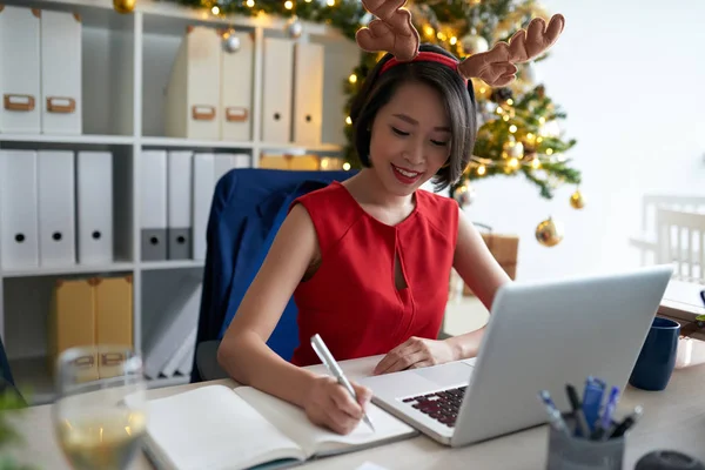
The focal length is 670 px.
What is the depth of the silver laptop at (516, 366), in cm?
76.5
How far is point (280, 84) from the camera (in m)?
2.504
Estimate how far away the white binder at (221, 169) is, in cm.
244.3
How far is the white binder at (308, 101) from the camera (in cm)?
255.5
